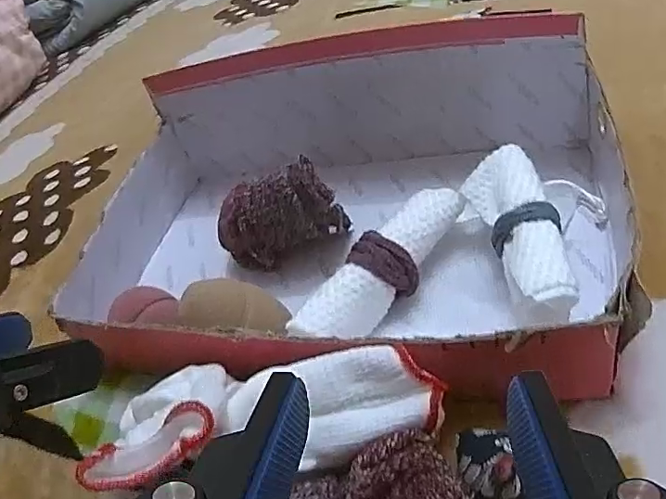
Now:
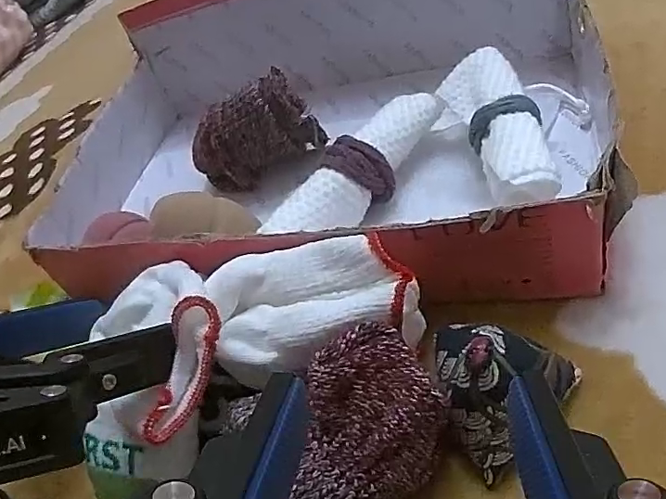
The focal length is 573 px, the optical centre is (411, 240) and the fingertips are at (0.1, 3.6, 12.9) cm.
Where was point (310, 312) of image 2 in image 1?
[349, 422]
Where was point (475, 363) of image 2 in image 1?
[500, 478]
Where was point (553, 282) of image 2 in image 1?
[567, 387]
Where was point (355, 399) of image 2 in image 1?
out of view
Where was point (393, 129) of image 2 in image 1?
[419, 226]
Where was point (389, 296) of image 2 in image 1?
[423, 410]
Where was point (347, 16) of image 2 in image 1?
[374, 102]
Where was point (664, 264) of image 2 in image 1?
out of view
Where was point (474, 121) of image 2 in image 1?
[497, 226]
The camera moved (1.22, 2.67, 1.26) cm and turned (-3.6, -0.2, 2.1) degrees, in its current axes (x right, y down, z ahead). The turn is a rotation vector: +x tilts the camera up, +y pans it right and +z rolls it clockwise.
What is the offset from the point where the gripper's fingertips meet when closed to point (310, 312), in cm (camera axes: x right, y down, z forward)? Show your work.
Match in image 1: (349, 422)
Lens distortion: too large to triangulate
Estimated depth: about 18.0 cm
Right of the camera = (x - centre x) * depth / focal length = (310 - 411) * 18.0 / 573 = -3.2 cm
Down from the camera = (y - centre y) * depth / focal length = (312 - 240) * 18.0 / 573 = 2.3 cm
Offset = (right, down, depth) - fingertips = (-3.2, 2.3, 18.0) - (0.1, 3.6, 12.9) = (-3.3, -1.3, 5.1) cm
If I closed now, would that point be between the fingertips? no
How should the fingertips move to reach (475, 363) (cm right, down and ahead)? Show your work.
Match in image 1: (500, 478)
Lens distortion: too large to triangulate
Estimated depth: about 15.3 cm
Right of the camera = (x - centre x) * depth / focal length = (475 - 411) * 15.3 / 573 = 1.7 cm
Down from the camera = (y - centre y) * depth / focal length = (363 - 240) * 15.3 / 573 = 3.3 cm
Offset = (right, down, depth) - fingertips = (1.7, 3.3, 15.3) - (0.1, 3.6, 12.9) = (1.6, -0.3, 2.4) cm
If I closed now, would that point be between the fingertips? no
